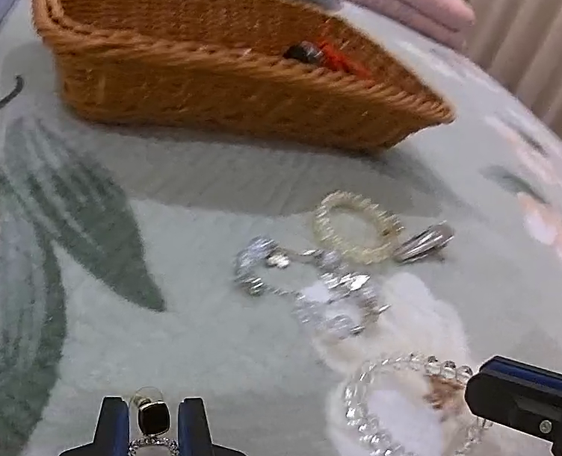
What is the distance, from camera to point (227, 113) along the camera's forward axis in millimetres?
265

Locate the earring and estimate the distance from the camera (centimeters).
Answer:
(152,442), 11.4 centimeters

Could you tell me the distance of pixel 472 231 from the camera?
339 mm

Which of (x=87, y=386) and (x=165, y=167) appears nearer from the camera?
(x=87, y=386)

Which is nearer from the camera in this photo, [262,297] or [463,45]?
[262,297]

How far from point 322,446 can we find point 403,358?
0.068 m

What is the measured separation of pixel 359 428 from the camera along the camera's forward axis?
0.161 meters

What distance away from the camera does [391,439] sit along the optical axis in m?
0.164

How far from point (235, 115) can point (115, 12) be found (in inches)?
6.25

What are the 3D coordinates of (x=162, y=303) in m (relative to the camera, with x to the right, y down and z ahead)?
(-0.044, 0.028, 0.165)

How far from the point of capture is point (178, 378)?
0.145m

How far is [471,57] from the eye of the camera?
216.8 centimetres

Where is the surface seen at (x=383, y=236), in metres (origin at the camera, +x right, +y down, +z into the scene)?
(0.059, 0.004, 0.260)

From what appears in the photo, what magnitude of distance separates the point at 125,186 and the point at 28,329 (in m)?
0.092

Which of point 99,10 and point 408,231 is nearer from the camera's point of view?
point 408,231

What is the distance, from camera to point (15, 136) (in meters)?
0.203

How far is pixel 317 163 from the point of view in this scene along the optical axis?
30.2cm

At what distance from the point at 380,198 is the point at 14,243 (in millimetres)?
225
